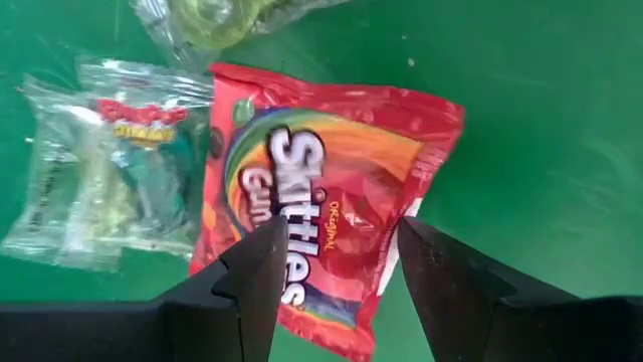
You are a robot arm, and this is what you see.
### Would you say the red pack at (x=329, y=151) is less than 6 cm from the gripper's fingertips? Write 1 for yes and 0 for no.
1

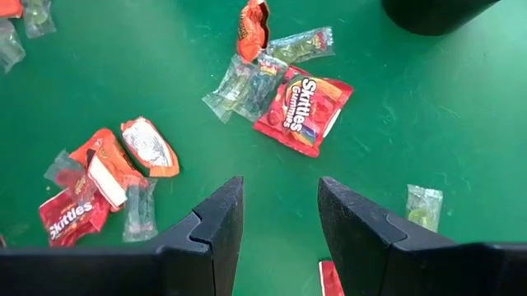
### Would you say the orange packet at (x=253, y=29) is less than 60 cm from the gripper's fingertips? Write 1 for yes and 0 for no.
1

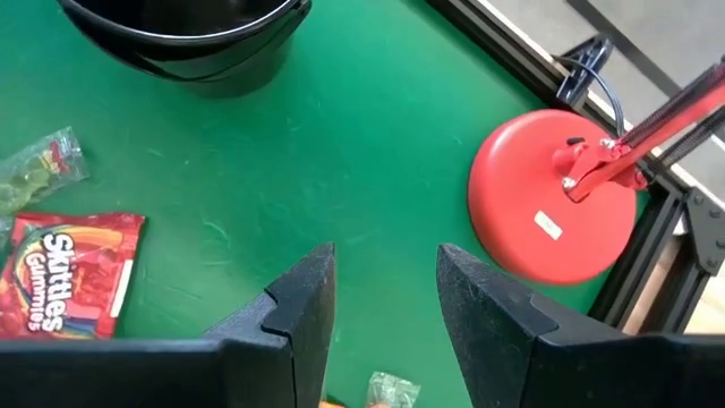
### Would you say the red pack at (x=66, y=271) is less than 40 cm from the gripper's fingertips? Write 1 for yes and 0 for no.
1

